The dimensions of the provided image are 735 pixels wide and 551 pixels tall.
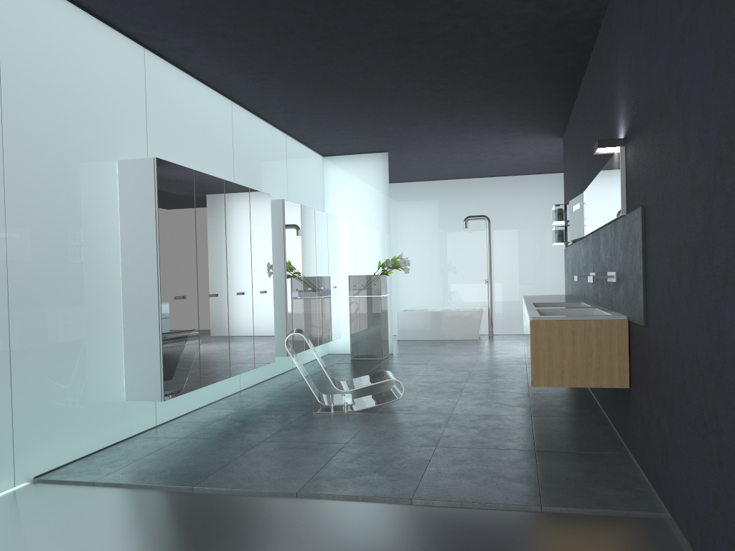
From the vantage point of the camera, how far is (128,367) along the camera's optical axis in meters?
5.86

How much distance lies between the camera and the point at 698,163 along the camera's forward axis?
2.98 metres

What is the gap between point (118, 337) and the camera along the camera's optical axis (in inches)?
228

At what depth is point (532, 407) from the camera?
6.83 metres

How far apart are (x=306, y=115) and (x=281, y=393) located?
3.97m

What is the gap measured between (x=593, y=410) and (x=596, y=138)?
9.28 ft

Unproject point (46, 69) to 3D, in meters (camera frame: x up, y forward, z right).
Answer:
(1.72, 4.97, -2.51)

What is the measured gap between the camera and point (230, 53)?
6563mm

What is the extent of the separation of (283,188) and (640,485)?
7168mm

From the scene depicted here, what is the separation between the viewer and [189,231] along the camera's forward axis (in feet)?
20.7

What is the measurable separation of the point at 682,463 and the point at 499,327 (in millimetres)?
11911

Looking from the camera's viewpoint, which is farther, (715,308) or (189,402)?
(189,402)

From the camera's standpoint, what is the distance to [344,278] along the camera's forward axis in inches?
475

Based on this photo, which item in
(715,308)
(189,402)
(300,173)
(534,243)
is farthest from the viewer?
(534,243)

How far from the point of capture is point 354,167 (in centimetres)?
1198

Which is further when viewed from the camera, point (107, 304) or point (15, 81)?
point (107, 304)

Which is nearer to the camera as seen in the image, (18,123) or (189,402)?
(18,123)

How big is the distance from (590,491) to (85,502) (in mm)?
3345

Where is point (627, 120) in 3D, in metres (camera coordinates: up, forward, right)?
(1.27, 4.79, 1.96)

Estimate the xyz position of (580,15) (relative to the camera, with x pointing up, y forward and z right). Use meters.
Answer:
(2.51, 5.83, 1.95)

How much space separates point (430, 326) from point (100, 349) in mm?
9609

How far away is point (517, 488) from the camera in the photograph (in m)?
4.23

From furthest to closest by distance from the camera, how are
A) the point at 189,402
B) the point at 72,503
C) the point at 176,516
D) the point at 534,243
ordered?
the point at 534,243 > the point at 189,402 > the point at 72,503 > the point at 176,516
